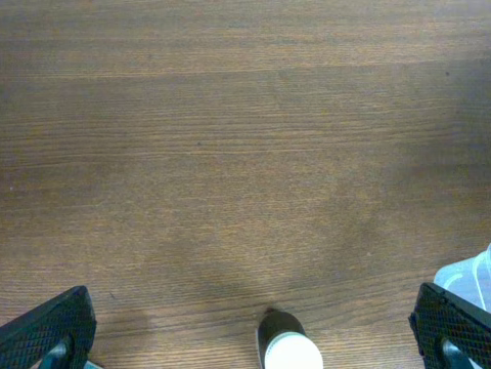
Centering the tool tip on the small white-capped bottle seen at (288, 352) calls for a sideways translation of 1.8 cm right.
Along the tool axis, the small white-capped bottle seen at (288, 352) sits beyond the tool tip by 4.9 cm.
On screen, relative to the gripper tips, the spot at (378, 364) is lower.
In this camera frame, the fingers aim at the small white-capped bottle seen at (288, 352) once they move down.
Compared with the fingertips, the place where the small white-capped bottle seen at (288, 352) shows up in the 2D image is lower.
